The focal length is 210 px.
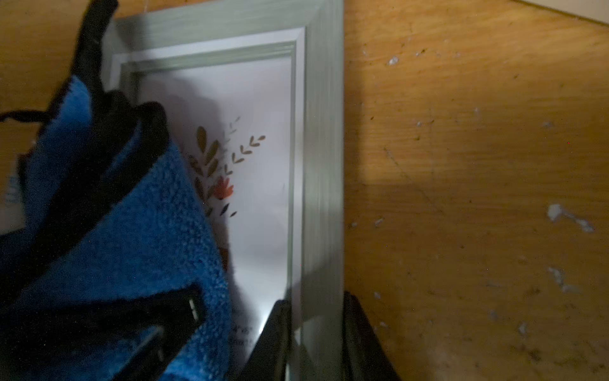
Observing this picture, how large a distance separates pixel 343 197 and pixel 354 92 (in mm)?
51

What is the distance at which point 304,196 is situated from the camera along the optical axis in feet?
0.319

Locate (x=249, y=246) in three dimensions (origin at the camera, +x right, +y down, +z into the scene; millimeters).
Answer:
(-26, 25, 104)

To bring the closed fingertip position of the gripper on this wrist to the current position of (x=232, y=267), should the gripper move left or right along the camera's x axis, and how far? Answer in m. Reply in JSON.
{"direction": "left", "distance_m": 0.040}

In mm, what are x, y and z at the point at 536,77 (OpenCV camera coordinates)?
(102, -46, 93)

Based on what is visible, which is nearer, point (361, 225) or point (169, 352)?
point (169, 352)

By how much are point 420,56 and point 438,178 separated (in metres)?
0.056

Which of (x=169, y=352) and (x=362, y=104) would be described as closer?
(x=169, y=352)

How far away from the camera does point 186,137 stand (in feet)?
0.376

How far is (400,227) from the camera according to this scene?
0.314ft

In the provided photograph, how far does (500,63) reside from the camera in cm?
9.6

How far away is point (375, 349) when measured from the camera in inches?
2.82

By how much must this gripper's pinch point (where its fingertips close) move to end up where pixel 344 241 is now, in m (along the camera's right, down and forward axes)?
(0.014, -0.029, 0.004)

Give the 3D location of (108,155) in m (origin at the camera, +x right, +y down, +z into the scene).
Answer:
(-0.074, -0.012, 0.080)

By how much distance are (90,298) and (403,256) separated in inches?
4.47

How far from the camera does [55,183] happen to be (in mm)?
74

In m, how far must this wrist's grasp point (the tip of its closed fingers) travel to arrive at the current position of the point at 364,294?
0.024

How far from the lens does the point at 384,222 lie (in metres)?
0.097

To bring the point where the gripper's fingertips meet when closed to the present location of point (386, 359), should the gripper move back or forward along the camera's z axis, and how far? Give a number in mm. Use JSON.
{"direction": "back", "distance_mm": 25}

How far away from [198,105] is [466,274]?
148mm

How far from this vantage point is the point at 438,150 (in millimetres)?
97

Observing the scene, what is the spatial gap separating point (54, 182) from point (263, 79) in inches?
3.57

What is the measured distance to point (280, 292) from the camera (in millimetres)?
99

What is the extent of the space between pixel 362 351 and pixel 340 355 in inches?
0.70
